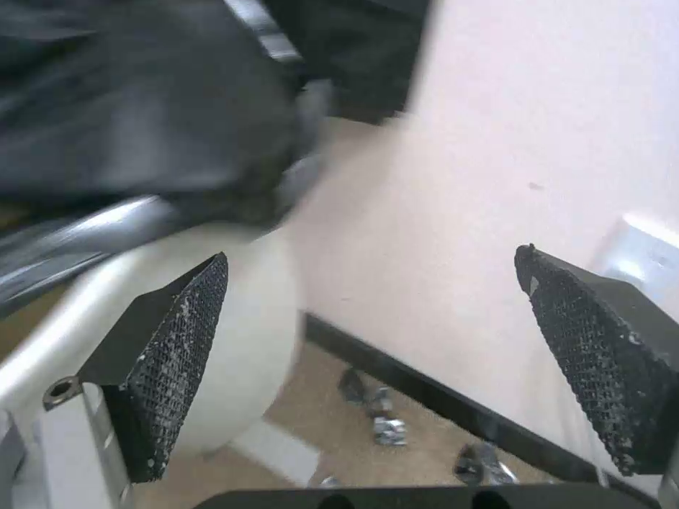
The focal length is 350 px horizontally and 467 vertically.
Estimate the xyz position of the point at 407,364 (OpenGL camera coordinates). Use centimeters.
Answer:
(12.9, -15.6, -65.7)

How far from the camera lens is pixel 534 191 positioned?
44.9cm

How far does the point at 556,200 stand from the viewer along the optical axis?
444mm

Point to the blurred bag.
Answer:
(140, 101)

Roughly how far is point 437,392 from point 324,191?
0.35 m

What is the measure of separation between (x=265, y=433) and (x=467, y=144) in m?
0.47

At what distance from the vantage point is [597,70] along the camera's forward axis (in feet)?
1.23

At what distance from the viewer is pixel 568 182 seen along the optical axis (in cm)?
43.0

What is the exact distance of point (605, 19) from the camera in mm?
356

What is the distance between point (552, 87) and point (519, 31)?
63 mm

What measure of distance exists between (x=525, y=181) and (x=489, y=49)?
135 mm

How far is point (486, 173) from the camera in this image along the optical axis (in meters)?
0.46

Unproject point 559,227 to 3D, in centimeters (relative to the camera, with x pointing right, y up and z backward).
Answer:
(29.2, 2.7, -45.5)

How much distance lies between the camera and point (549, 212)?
17.82 inches

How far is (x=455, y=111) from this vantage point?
44.2 cm
